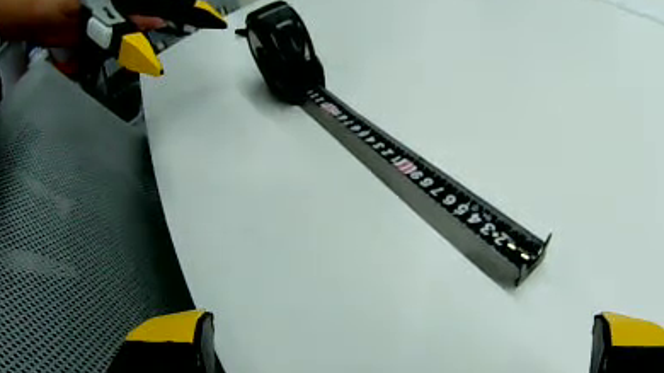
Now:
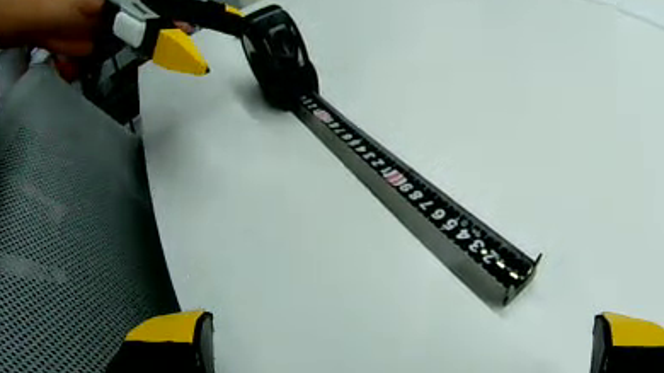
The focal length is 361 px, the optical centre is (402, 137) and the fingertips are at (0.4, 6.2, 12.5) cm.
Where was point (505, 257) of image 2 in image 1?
[516, 239]
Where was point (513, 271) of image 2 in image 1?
[524, 252]
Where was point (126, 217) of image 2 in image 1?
[135, 211]
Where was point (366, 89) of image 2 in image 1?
[372, 83]
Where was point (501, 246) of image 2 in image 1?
[512, 229]
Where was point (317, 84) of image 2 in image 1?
[323, 78]
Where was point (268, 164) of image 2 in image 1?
[274, 156]
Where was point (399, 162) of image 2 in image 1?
[408, 151]
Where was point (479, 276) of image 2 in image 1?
[491, 258]
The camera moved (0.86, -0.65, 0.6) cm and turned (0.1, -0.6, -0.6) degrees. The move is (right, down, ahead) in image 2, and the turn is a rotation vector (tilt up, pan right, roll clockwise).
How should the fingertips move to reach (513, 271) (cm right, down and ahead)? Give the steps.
Same point in image 1: (524, 252)
Lens distortion: too large to triangulate
Estimated depth ≈ 16.1 cm
Right of the camera ≈ 5.4 cm
Down from the camera ≈ 6.5 cm
From the fingertips = (right, down, depth) − fingertips = (5.4, 6.5, 16.1) − (0.4, 6.2, 12.5) = (5.0, 0.3, 3.6) cm
Between the fingers? no
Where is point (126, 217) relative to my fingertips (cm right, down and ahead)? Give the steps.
Same point in image 1: (135, 211)
Lens distortion: too large to triangulate
Estimated depth ≈ 23.9 cm
Right of the camera ≈ -23.7 cm
Down from the camera ≈ 6.9 cm
From the fingertips = (right, down, depth) − fingertips = (-23.7, 6.9, 23.9) − (0.4, 6.2, 12.5) = (-24.1, 0.7, 11.4) cm
Between the fingers? no
